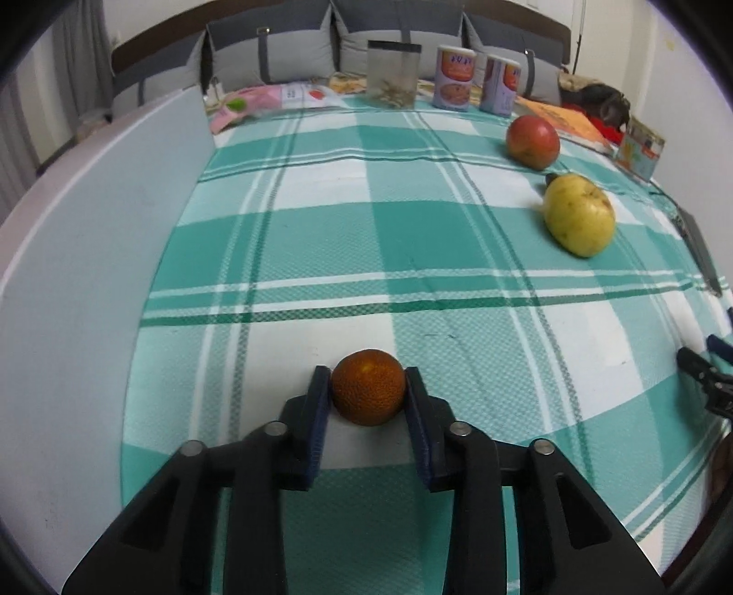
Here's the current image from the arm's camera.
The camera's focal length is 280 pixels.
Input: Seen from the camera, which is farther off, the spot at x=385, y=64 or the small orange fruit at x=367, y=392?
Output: spot at x=385, y=64
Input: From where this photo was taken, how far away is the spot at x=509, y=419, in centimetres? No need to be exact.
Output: 11
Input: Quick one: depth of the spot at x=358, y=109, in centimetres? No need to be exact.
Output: 36
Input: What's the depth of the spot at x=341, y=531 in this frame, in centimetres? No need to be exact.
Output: 9
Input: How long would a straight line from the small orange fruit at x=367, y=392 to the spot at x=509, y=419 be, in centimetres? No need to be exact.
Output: 7
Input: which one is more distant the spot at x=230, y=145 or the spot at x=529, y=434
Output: spot at x=230, y=145
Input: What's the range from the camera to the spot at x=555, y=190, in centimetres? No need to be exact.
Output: 17
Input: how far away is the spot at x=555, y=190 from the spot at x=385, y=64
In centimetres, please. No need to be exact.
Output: 33
